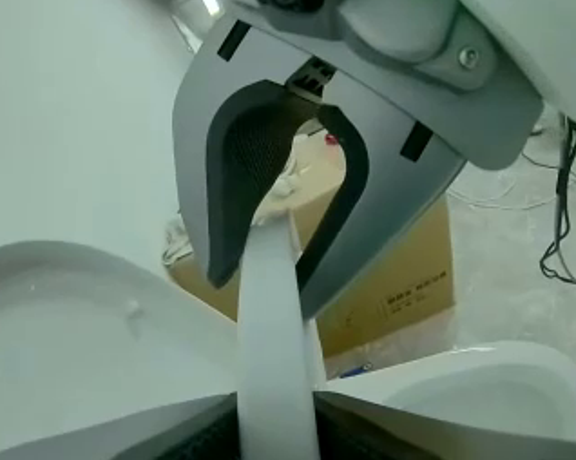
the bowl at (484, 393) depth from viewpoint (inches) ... 16
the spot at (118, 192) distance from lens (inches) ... 27
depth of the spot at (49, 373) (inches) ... 7
